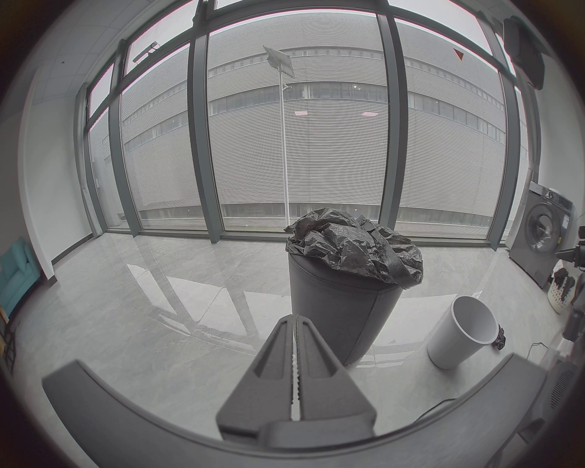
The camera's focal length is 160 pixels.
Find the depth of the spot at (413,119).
about 75.8 centimetres
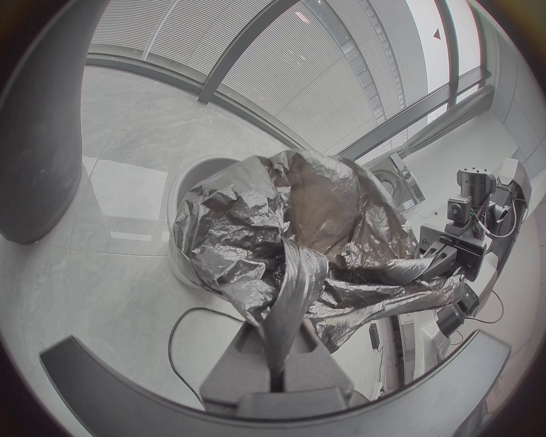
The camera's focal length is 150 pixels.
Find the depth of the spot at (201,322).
about 27.8 centimetres
